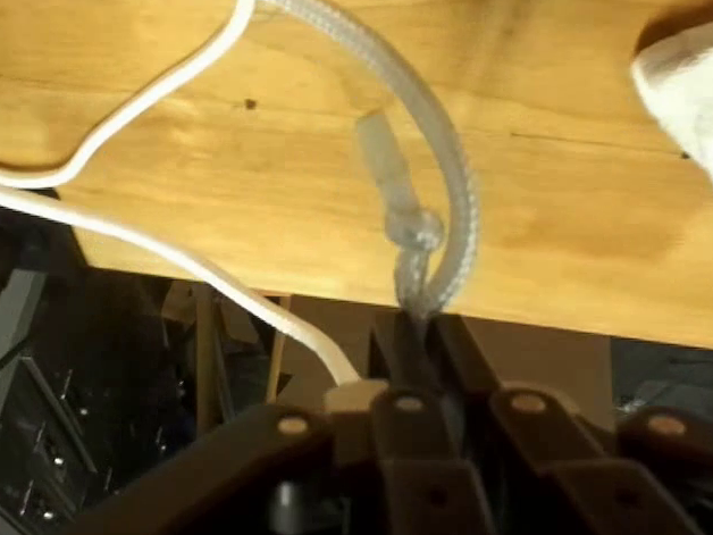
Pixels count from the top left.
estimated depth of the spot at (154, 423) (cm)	225.3
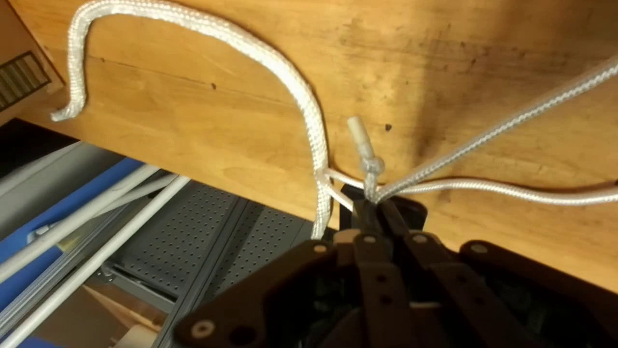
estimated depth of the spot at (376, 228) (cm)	14.1
